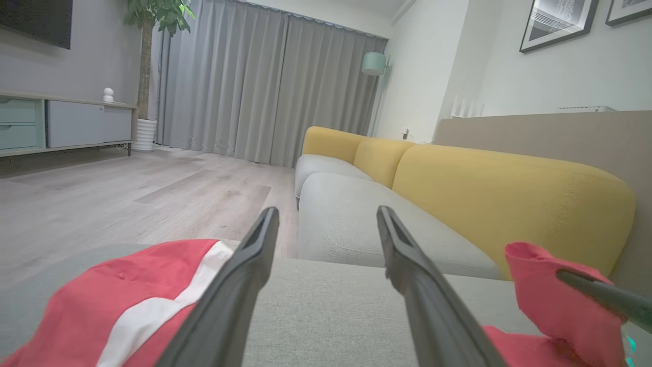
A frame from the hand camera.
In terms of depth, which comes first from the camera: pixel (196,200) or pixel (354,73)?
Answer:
pixel (196,200)
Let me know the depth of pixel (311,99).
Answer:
~3.5 metres
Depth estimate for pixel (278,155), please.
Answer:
~3.7 metres
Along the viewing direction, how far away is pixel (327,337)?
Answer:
~0.3 metres
